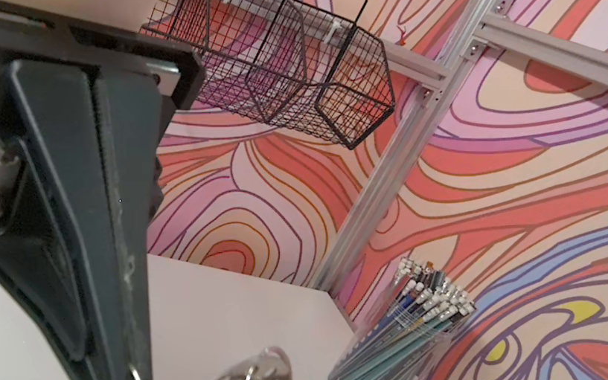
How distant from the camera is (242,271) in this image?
2.876 feet

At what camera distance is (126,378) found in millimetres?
103

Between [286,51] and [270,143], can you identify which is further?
[270,143]

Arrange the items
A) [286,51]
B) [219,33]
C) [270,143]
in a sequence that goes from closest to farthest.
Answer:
[219,33] < [286,51] < [270,143]

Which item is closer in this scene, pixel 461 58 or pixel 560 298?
pixel 560 298

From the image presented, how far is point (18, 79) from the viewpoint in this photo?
109 millimetres

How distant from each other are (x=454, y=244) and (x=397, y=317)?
0.197 m

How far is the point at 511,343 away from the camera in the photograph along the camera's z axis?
70.6cm

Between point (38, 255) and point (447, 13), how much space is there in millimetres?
772

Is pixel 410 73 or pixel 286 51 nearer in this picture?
pixel 286 51

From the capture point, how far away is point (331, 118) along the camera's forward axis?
709mm

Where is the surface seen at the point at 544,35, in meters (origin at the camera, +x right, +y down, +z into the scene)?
(0.281, -0.183, 0.718)

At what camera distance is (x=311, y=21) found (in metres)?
0.681

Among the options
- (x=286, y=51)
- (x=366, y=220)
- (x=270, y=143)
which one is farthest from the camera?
(x=366, y=220)

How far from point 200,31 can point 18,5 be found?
52.7 centimetres

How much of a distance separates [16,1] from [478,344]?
0.711 m

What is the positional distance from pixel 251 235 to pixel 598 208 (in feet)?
1.455

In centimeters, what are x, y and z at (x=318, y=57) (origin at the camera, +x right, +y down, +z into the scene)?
(1.2, -17.6, 72.7)

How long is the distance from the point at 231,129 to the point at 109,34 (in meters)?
0.600

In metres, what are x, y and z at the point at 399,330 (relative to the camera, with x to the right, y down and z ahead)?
(0.097, 0.149, 0.637)

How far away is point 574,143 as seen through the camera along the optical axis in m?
0.703

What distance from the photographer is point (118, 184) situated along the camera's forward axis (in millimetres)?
117

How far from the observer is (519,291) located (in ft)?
2.341
